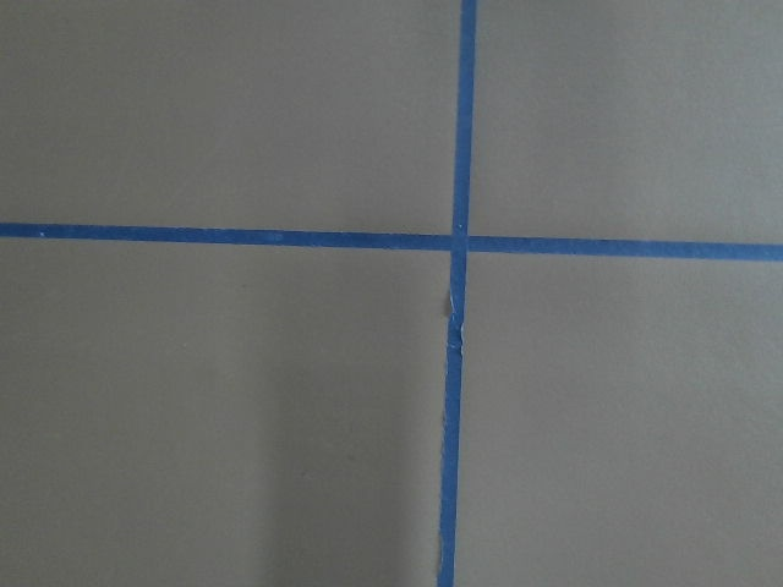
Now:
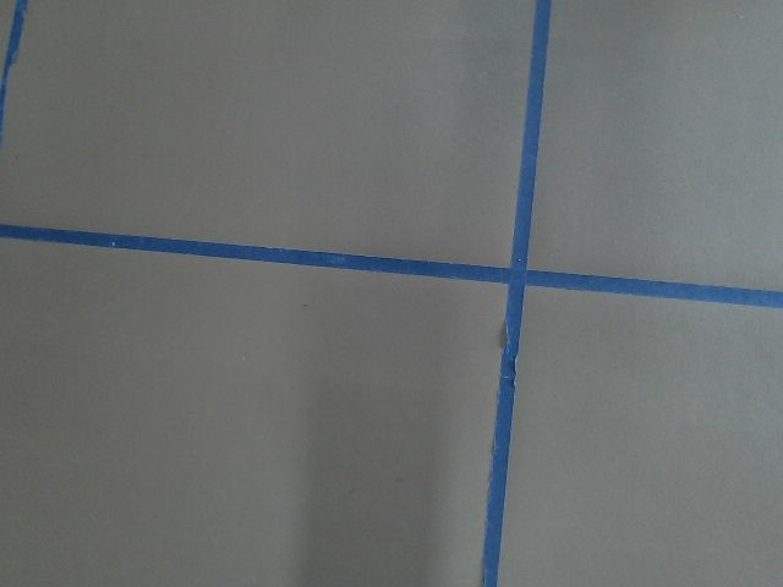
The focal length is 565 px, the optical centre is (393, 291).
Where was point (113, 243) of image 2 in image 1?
[42, 234]
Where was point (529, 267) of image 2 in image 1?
[470, 232]
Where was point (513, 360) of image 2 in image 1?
[459, 328]
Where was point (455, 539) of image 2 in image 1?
[410, 513]
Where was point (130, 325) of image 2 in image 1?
[65, 318]
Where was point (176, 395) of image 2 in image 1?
[118, 387]
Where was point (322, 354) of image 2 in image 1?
[265, 334]
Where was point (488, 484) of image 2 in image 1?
[440, 455]
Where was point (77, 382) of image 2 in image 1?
[14, 379]
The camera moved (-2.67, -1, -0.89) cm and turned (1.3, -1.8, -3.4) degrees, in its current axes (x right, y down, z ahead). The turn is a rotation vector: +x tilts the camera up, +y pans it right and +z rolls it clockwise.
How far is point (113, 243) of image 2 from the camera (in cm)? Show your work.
Match in image 1: (42, 234)
Lens distortion: small
Corrected for the turn = (42, 234) rotated by (-1.3, 1.8, 3.4) degrees = (70, 228)
Shift in x = 70 - 113 = -43 px
Pixels from centre = 70 - 393 = -323 px
Depth = (focal length * move right - pixels from centre * move ahead) / shift = (565 * (-2.67) - (-323) * (-0.89)) / (-43) = (-1508.55 - 287.47) / (-43) = -1796.02 / (-43) = 41.8 cm
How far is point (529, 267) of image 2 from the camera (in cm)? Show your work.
Match in image 1: (470, 232)
Lens distortion: small
Corrected for the turn = (470, 232) rotated by (-1.3, 1.8, 3.4) degrees = (491, 250)
Shift in x = 491 - 529 = -38 px
Pixels from centre = 491 - 393 = 98 px
Depth = (focal length * move right - pixels from centre * move ahead) / shift = (565 * (-2.67) - 98 * (-0.89)) / (-38) = (-1508.55 - (-87.22)) / (-38) = -1421.33 / (-38) = 37.4 cm
